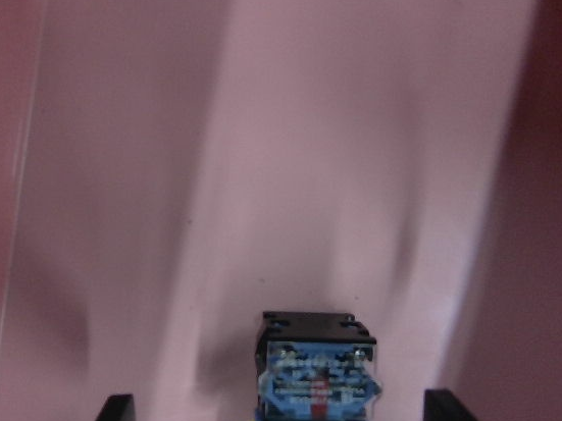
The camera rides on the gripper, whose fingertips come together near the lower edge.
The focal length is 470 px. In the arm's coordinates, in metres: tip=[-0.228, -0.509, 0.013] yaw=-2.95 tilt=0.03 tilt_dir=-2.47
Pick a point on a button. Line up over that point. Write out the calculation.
Button: pixel (319, 395)
Going straight down, the gripper lands at: (275, 402)
Offset right in the picture ≈ 0.011 m
Offset up in the picture ≈ 0.011 m
Picture right, in the arm's axes = (cos(yaw), sin(yaw)) = (cos(-2.95), sin(-2.95)) = (-0.982, -0.190)
Picture up, in the arm's axes = (-sin(yaw), cos(yaw)) = (0.190, -0.982)
Move = offset right · picture right + offset up · picture up = 0.011 · (-0.982, -0.190) + 0.011 · (0.190, -0.982) = (-0.009, -0.013) m
Target = tip + move = (-0.228, -0.509) + (-0.009, -0.013) = (-0.237, -0.522) m
Length of the move = √((-0.009)² + (-0.013)²) = 0.016 m
Lined up to begin with (within 0.02 m)? 0.016 < 0.02, so yes
